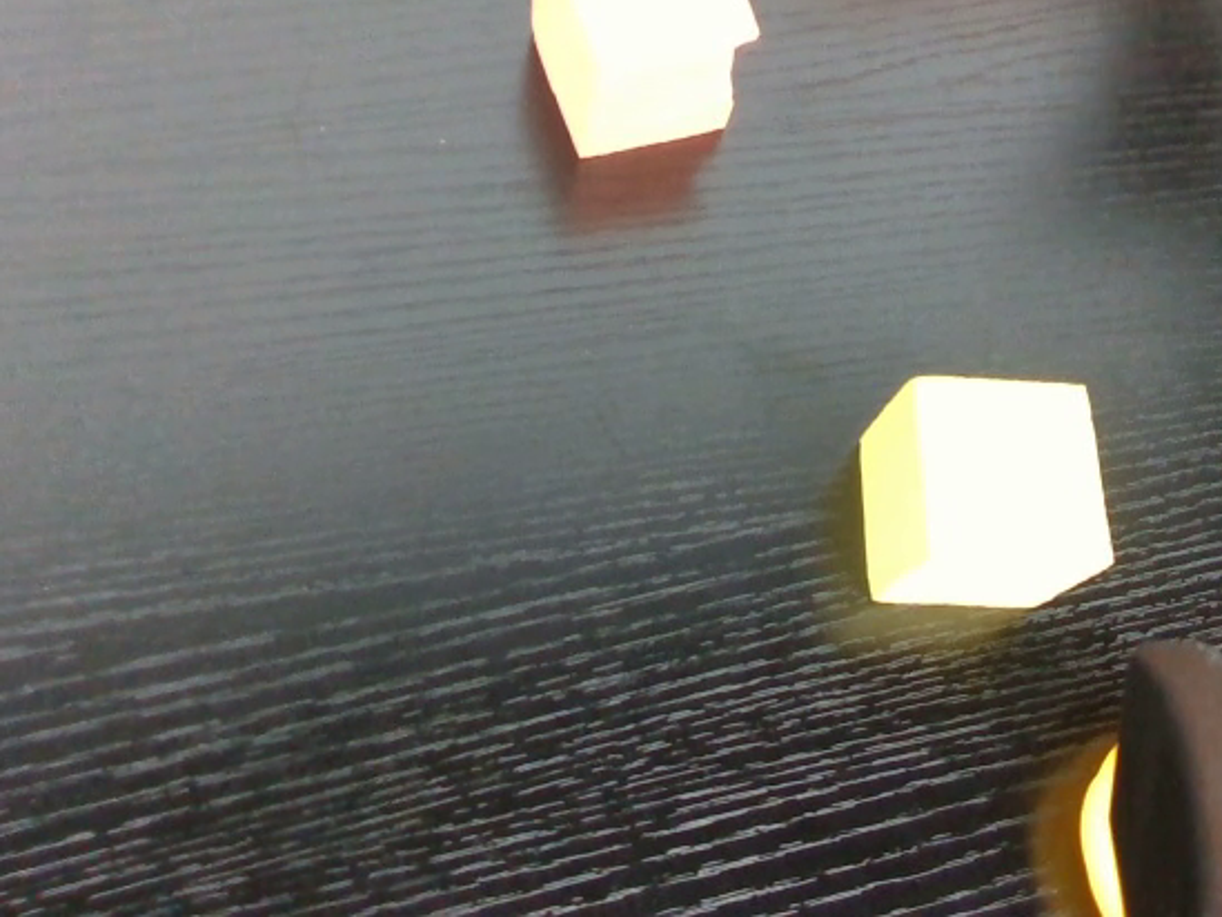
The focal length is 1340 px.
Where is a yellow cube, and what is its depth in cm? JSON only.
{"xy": [982, 481], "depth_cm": 25.6}
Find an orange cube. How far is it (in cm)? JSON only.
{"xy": [639, 14], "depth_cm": 28.6}
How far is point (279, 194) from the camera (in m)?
0.295
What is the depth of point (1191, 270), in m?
0.333
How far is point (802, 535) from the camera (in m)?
0.284
